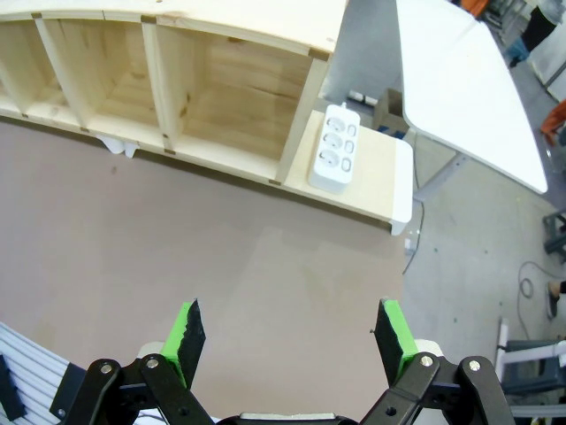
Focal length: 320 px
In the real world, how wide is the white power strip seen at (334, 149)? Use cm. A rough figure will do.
7 cm
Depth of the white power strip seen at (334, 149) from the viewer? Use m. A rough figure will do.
0.55 m
